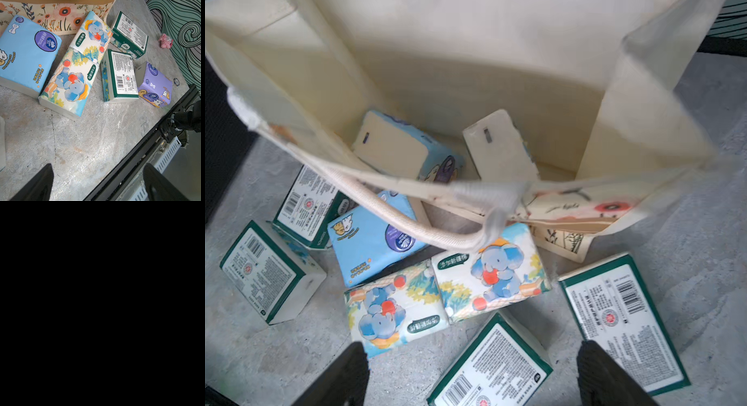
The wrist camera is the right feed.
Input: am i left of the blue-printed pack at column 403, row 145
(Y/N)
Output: N
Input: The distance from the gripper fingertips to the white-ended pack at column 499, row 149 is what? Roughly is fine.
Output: Measured from the fingertips, the white-ended pack at column 499, row 149 is 0.20 metres away.
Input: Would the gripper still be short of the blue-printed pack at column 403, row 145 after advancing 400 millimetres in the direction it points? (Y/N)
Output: N
